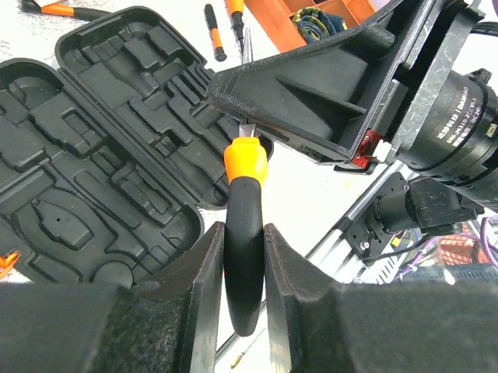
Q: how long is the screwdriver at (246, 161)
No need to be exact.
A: 11 cm.
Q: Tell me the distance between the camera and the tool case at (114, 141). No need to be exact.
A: 31 cm.
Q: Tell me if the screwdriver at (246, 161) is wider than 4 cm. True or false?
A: False.
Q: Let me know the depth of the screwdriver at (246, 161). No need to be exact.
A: 15 cm.
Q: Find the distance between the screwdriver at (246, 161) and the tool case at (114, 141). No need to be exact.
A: 22 cm.
